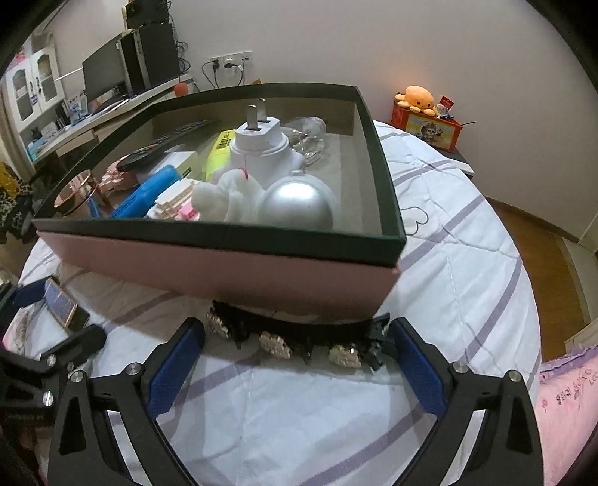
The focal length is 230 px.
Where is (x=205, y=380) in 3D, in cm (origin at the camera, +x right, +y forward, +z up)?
(-4.2, 9.2, -5.8)

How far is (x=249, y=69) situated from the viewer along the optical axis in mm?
877

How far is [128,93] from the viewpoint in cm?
69.1

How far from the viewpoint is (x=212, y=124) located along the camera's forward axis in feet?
0.78

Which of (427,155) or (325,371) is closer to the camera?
(325,371)

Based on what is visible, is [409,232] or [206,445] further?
[409,232]

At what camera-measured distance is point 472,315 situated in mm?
101

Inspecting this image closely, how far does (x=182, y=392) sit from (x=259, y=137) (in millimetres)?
138

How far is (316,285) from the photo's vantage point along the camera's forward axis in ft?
0.28

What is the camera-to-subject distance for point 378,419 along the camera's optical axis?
0.08 meters

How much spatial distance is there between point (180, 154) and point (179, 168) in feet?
0.07

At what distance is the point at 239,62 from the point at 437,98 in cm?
103.6

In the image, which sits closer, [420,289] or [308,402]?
[308,402]

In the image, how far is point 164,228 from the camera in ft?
0.25

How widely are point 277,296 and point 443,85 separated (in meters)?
1.33

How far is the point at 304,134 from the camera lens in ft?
0.60

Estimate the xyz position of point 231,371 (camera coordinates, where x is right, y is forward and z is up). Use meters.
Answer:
(-0.029, 0.095, -0.053)

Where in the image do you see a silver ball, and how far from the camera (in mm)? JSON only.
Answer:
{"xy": [299, 202], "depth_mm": 95}

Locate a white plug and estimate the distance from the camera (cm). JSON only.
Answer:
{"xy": [262, 150], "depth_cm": 12.0}

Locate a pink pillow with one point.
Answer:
(568,411)
